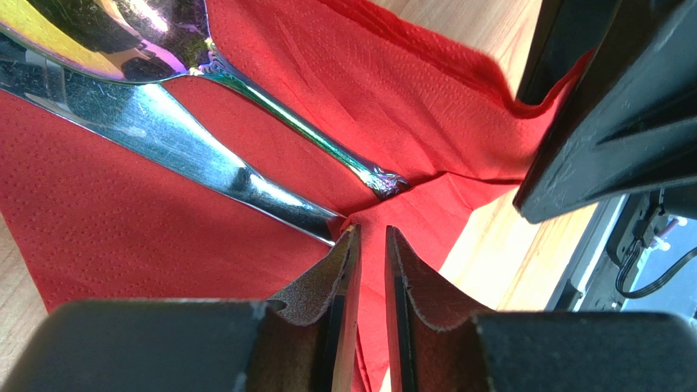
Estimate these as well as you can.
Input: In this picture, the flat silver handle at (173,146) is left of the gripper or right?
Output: Left.
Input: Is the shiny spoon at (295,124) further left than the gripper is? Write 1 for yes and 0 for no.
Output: 1
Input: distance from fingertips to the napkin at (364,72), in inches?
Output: ~2.5 inches.
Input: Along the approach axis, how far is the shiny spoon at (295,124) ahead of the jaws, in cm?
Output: ~2.2 centimetres.
